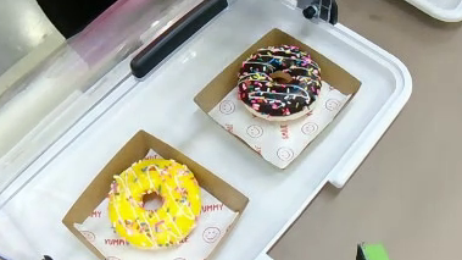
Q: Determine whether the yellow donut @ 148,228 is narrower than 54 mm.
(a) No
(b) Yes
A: a
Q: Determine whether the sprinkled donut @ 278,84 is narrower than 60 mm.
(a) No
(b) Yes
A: a
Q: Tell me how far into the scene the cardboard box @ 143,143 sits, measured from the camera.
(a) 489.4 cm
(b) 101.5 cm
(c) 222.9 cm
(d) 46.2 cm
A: d
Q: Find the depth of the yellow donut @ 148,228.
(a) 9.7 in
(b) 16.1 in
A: b
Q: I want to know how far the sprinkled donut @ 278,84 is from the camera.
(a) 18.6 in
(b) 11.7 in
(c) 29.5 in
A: a
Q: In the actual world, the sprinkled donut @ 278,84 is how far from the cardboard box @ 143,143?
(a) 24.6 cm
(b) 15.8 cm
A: b
